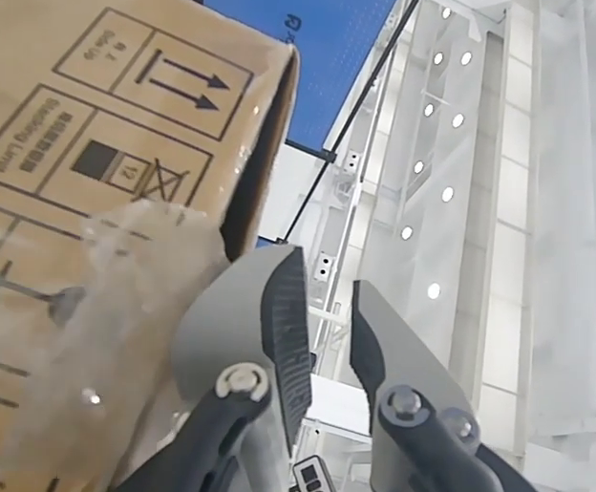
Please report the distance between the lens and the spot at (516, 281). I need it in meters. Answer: 5.294
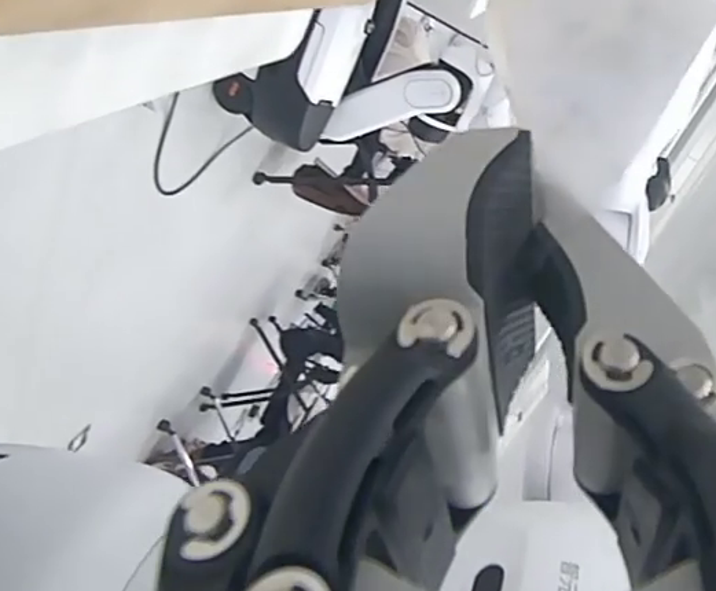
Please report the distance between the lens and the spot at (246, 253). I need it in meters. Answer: 3.478
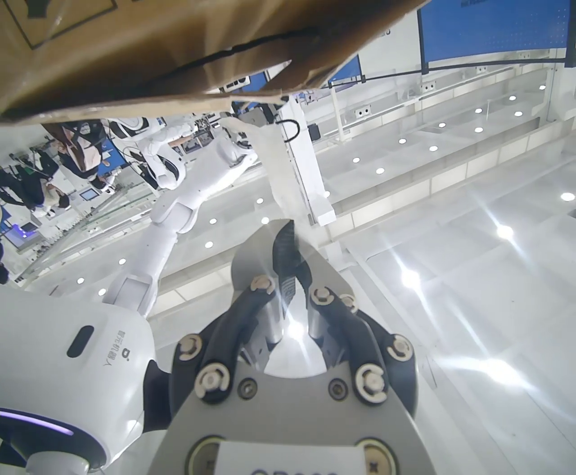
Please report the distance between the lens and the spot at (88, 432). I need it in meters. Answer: 0.313
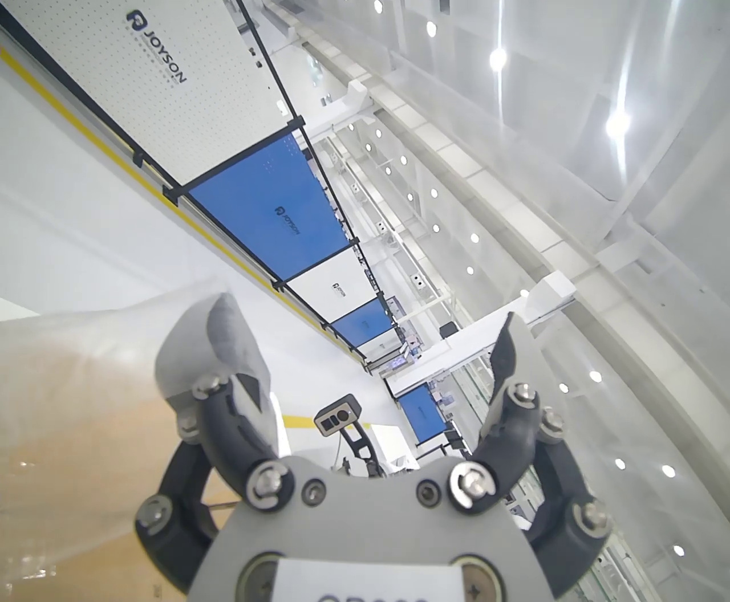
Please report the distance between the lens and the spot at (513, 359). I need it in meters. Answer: 0.100
